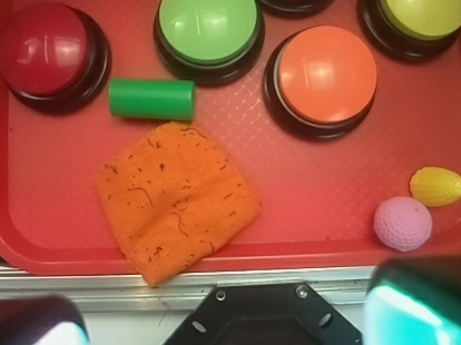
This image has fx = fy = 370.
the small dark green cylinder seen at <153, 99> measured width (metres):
0.029
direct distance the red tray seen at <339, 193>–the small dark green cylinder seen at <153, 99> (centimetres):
16.0
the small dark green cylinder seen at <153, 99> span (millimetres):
64
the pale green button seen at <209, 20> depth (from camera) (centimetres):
26.0
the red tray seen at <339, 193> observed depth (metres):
0.292
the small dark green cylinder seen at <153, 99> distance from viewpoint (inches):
10.3
